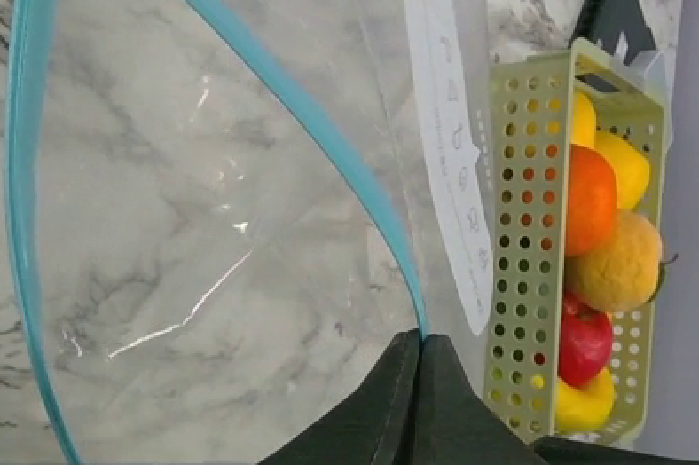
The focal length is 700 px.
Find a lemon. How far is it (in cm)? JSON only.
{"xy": [632, 165], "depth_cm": 56.3}
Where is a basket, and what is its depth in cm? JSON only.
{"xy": [533, 89], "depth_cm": 45.3}
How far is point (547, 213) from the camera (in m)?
0.447
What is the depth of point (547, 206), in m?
0.446
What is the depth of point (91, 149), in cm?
26.5
